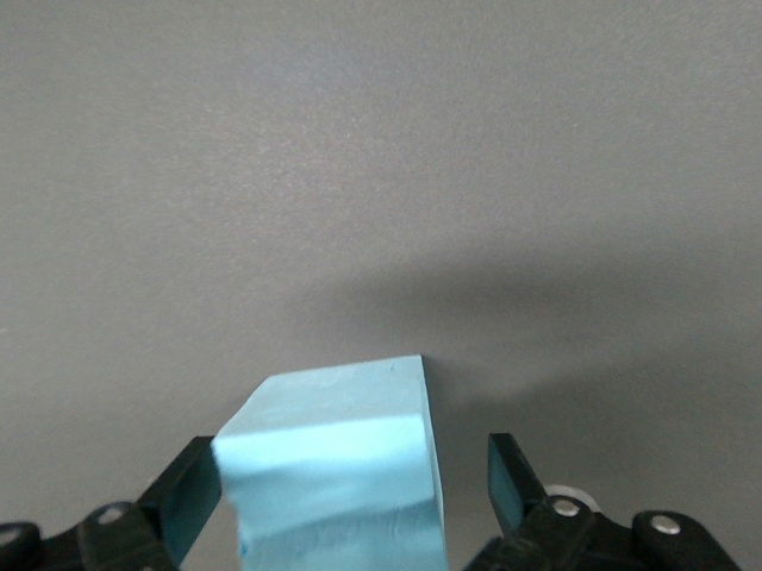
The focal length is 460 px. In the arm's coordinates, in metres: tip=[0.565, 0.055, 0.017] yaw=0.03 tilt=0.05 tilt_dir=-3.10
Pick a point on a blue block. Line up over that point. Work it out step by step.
Blue block: pixel (326, 457)
Spot straight below the gripper: (355, 464)
Gap right in the image ≈ -0.001 m
Gap up in the image ≈ 0.024 m
Image right, in the arm's axes = (cos(yaw), sin(yaw)) = (cos(0.03), sin(0.03)) = (1.000, 0.030)
Image up, in the arm's axes = (-sin(yaw), cos(yaw)) = (-0.030, 1.000)
Move = gap right × image right + gap up × image up = -0.001 × (1.000, 0.030) + 0.024 × (-0.030, 1.000) = (-0.002, 0.024) m
Goal = tip + move = (0.565, 0.055) + (-0.002, 0.024) = (0.563, 0.079) m
Length of the move = √((-0.002)² + 0.024²) = 0.024 m
Lined up to begin with (within 0.02 m)? 0.024 ≥ 0.02, so no
